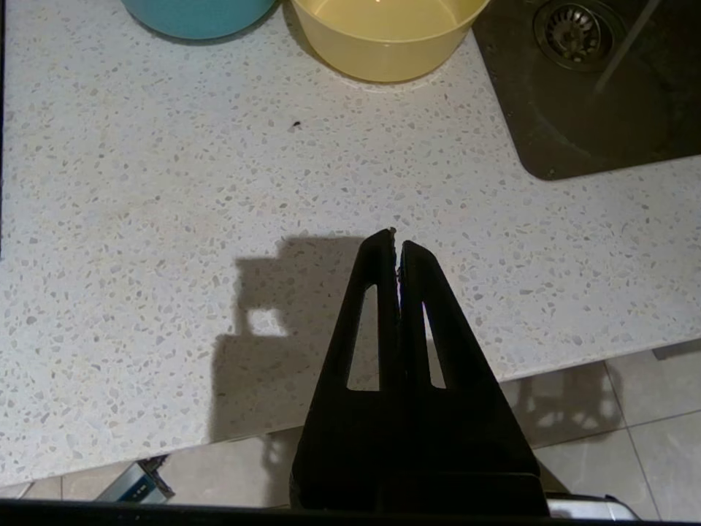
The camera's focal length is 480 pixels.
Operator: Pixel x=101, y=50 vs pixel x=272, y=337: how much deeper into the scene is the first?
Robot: I'd say 0.057 m.
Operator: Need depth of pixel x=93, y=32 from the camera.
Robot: Estimated at 0.302 m.
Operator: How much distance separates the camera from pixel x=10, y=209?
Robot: Pixel x=10, y=209 sits about 0.262 m away.
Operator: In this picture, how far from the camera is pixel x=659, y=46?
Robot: It's roughly 0.309 m from the lens.
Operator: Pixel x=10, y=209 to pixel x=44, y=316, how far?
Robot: About 0.068 m.
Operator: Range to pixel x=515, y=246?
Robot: Roughly 0.259 m from the viewpoint.
